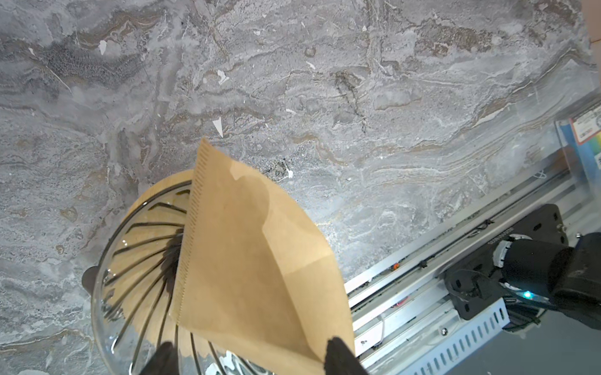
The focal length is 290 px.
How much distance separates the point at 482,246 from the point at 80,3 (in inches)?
21.43

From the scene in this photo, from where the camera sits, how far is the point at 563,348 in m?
0.50

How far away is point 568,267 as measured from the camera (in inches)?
14.27

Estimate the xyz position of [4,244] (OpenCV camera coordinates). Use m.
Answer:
(-0.279, 0.050, 0.227)

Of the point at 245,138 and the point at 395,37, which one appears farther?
the point at 395,37

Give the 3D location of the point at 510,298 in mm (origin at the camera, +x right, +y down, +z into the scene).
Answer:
(293, 150, 471)

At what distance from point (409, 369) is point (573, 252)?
0.718 feet

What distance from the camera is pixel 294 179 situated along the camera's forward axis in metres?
0.34

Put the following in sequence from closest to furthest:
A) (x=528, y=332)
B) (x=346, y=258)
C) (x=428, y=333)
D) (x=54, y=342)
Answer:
(x=54, y=342)
(x=346, y=258)
(x=428, y=333)
(x=528, y=332)

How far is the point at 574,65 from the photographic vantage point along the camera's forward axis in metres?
0.49

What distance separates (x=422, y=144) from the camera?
1.311 ft

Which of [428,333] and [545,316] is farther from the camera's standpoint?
[545,316]

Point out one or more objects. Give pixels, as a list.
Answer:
- coffee filter [248, 260]
- dripper [137, 282]

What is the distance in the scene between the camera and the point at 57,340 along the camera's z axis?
0.808ft

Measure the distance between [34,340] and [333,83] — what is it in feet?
1.32

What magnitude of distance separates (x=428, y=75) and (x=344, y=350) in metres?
0.39

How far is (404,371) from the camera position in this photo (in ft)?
1.31

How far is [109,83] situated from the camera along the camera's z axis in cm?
25.8
